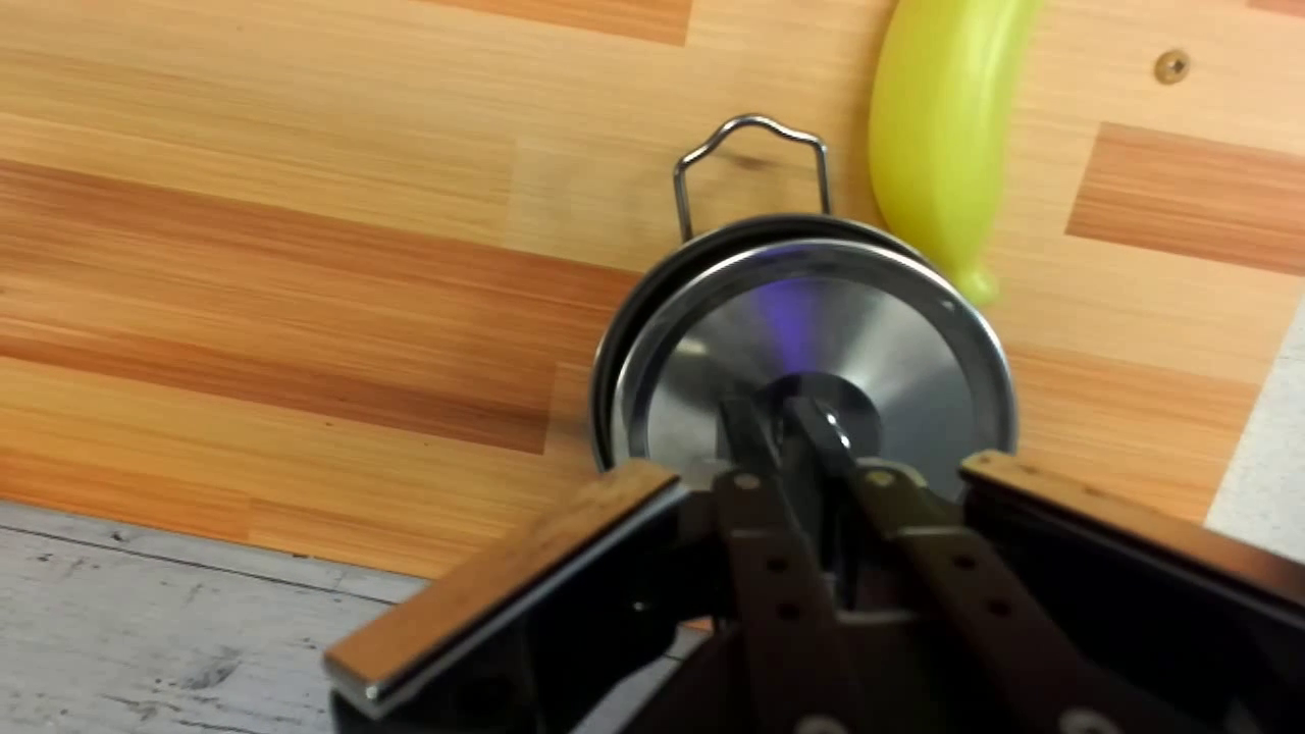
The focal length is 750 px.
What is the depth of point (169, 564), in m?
0.230
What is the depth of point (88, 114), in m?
0.217
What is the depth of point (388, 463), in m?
0.243
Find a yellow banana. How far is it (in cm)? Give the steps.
Position in the image: (944, 122)
Edge pixels: (867, 129), (1005, 152)
Size in the image = sqrt((1005 - 867)^2 + (152 - 129)^2) = 140 px
Real size: about 3.3 cm
Depth = focal length * real size / size in the image = 750 * 3.3 / 140 = 17.7 cm
